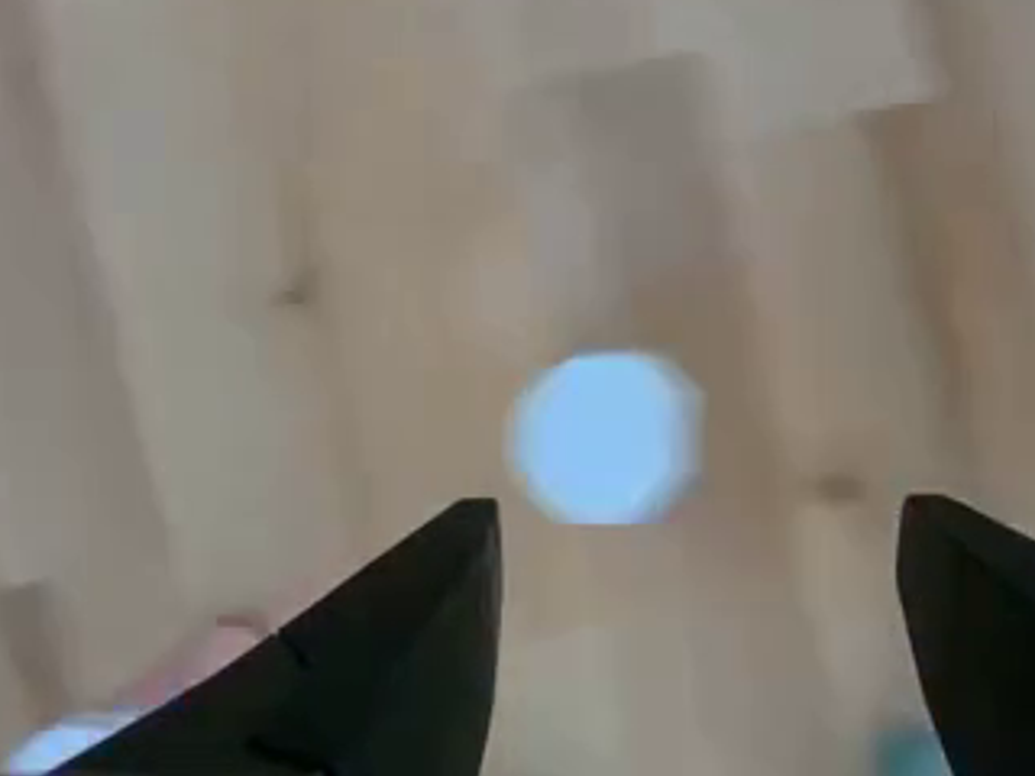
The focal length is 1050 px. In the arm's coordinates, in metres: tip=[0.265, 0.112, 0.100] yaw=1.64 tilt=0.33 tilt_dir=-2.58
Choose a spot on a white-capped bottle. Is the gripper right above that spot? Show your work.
White-capped bottle: at (603, 434)
Where the gripper would land: (759, 426)
Error right in the image ≈ -0.022 m
Error up in the image ≈ 0.006 m
Image right, in the arm's axes = (cos(yaw), sin(yaw)) = (cos(1.64), sin(1.64)) = (-0.069, 0.998)
Image up, in the arm's axes = (-sin(yaw), cos(yaw)) = (-0.998, -0.069)
Move = error right × image right + error up × image up = -0.022 × (-0.069, 0.998) + 0.006 × (-0.998, -0.069) = (-0.004, -0.022) m
Target = tip + move = (0.265, 0.112) + (-0.004, -0.022) = (0.261, 0.090) m
Length of the move = √((-0.004)² + (-0.022)²) = 0.022 m
Lined up (within 0.02 m)? 0.022 ≥ 0.02, so no
